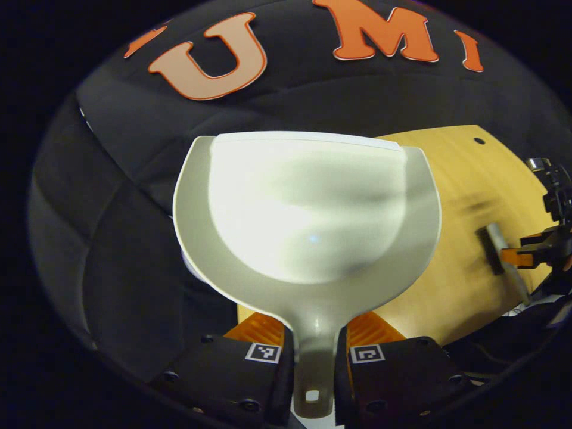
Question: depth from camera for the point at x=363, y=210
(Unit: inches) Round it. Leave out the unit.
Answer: 5

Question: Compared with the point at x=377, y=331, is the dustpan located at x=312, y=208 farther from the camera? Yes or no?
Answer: yes

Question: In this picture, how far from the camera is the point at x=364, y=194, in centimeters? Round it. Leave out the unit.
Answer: 14

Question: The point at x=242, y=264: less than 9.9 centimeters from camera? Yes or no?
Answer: no

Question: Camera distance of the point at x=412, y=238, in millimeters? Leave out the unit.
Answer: 116

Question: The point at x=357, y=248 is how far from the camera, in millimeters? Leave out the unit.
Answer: 133

